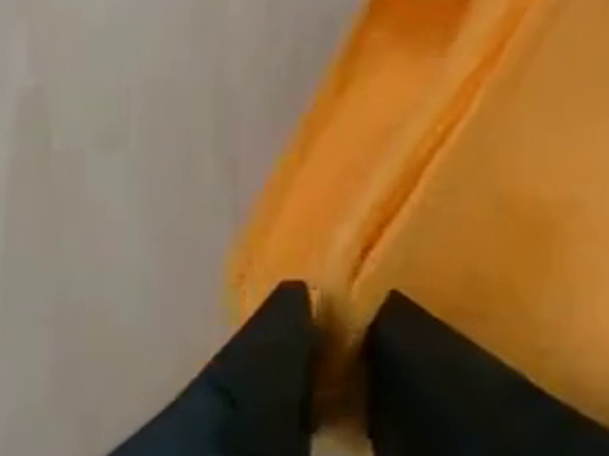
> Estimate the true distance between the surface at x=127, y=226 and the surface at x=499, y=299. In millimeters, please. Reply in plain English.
In the real scene, the surface at x=127, y=226 and the surface at x=499, y=299 are separated by 101 millimeters, point to point.
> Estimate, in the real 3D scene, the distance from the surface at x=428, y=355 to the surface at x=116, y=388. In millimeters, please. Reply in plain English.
From the surface at x=428, y=355 to the surface at x=116, y=388 it is 119 millimeters.
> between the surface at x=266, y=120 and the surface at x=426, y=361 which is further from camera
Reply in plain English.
Of the surface at x=266, y=120 and the surface at x=426, y=361, the more distant from the viewpoint is the surface at x=266, y=120.
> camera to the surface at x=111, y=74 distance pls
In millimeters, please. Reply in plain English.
From where the picture was taken, the surface at x=111, y=74 is about 197 millimeters away.
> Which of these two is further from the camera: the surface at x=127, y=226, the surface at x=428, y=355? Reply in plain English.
Seen from the camera, of the surface at x=127, y=226 and the surface at x=428, y=355 the further one is the surface at x=127, y=226.
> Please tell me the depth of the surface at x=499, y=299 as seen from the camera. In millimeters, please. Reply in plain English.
Looking through the camera, the surface at x=499, y=299 is about 129 millimeters away.
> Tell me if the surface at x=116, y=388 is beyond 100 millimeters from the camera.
yes
